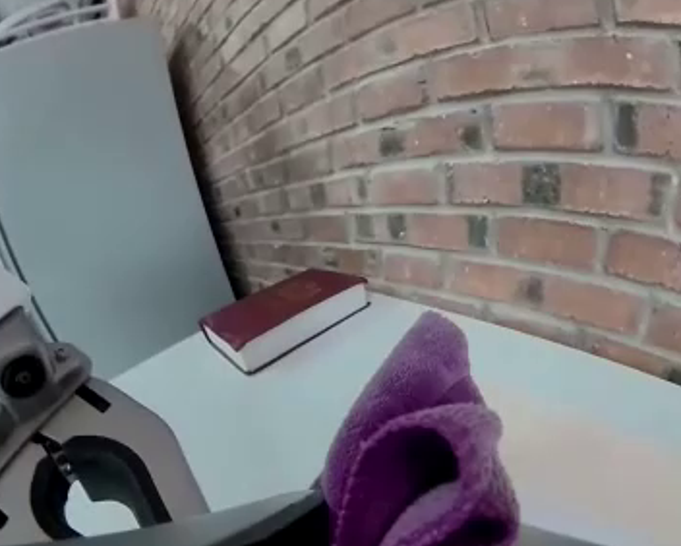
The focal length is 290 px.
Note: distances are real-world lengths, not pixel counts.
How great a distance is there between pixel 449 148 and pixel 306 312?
10.73 inches

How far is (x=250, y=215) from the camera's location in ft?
2.563

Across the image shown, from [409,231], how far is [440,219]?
55mm

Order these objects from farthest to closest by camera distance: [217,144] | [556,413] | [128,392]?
[217,144] → [128,392] → [556,413]

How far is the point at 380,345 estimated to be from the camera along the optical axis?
1.168 feet

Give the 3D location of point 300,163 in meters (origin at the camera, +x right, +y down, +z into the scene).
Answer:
(-0.074, -0.207, 0.556)

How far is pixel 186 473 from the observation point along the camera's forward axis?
0.333 feet

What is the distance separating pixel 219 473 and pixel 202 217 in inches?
29.86

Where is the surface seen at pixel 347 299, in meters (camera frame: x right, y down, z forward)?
(0.010, 0.038, 0.435)

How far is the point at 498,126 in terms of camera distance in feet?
0.951

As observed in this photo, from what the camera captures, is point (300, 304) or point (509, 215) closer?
point (509, 215)

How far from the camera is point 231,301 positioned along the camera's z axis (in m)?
0.903

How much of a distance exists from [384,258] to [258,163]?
1.283 feet

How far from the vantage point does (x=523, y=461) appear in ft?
0.537

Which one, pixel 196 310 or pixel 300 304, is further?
pixel 196 310

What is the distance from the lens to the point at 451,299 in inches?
15.87

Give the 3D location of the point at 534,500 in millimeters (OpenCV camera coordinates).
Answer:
(133, 144, 133)

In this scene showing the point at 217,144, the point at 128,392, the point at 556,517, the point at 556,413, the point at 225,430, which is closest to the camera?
the point at 556,517

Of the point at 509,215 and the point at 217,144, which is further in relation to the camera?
the point at 217,144

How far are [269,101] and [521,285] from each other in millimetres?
551

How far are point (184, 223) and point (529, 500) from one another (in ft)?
2.995

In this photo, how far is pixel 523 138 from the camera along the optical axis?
0.274m

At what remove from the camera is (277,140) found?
58.3cm
